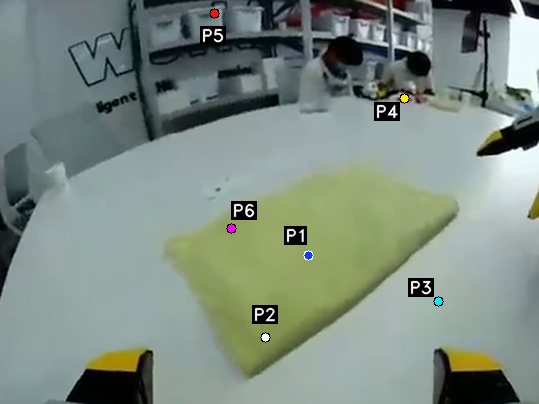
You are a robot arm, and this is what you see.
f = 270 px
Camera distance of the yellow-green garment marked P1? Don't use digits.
twenty-nine centimetres

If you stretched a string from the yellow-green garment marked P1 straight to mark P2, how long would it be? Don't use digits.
eleven centimetres

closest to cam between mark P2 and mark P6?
mark P2

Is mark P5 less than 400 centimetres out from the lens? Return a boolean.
true

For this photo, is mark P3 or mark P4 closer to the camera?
mark P3

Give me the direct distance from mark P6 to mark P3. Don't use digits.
twenty-seven centimetres

